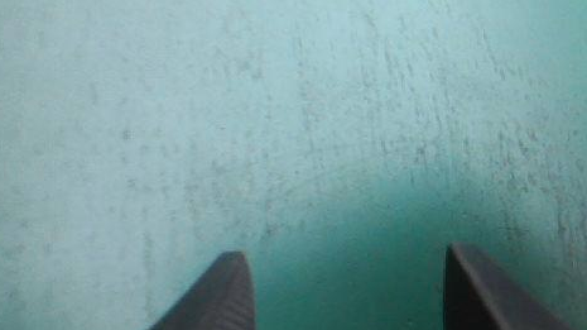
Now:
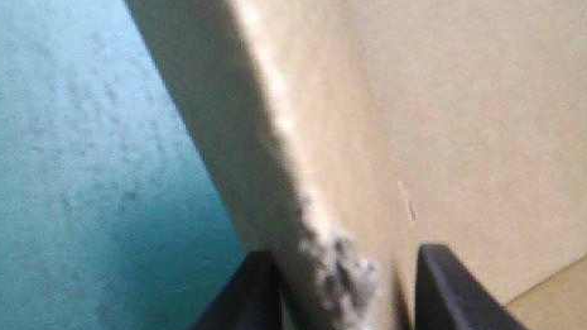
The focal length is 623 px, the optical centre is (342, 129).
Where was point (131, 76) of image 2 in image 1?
[416, 58]
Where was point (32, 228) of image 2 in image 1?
[360, 161]
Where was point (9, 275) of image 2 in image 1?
[348, 194]
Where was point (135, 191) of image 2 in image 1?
[420, 149]
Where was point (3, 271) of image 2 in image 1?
[344, 190]
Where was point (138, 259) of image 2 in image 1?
[424, 202]
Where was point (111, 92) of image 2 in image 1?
[404, 68]
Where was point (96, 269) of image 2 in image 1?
[399, 204]
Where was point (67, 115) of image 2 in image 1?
[379, 79]
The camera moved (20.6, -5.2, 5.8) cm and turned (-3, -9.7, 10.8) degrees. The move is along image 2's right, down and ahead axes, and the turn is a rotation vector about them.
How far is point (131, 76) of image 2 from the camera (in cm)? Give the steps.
Same point in image 1: (416, 58)
Lens distortion: small
With the camera's turn undone = (416, 58) rotated by (3, 9.7, -10.8) degrees = (508, -2)
Shift in x = 508 - 131 = 377 px
Pixels from centre = 508 - 342 = 166 px
Depth = (focal length * move right - pixels from centre * move ahead) / shift = (623 * 20.6 - 166 * 5.8) / 377 = (12833.8 - 962.8) / 377 = 11871 / 377 = 31.5 cm
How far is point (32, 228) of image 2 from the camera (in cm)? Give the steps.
Same point in image 1: (360, 161)
Lens distortion: small
With the camera's turn undone = (360, 161) rotated by (3, 9.7, -10.8) degrees = (469, 115)
Shift in x = 469 - 32 = 437 px
Pixels from centre = 469 - 342 = 127 px
Depth = (focal length * move right - pixels from centre * move ahead) / shift = (623 * 20.6 - 127 * 5.8) / 437 = (12833.8 - 736.6) / 437 = 12097.2 / 437 = 27.7 cm
